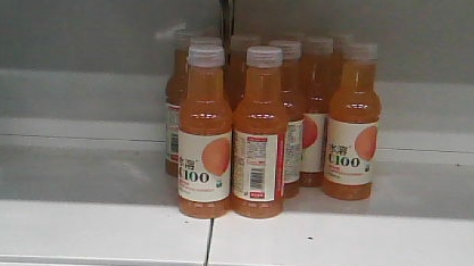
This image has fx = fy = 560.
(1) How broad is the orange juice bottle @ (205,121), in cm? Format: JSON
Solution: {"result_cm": 5.8}
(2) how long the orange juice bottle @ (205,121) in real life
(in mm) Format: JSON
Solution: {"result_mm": 196}
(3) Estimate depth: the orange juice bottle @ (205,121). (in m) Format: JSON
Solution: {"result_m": 0.623}
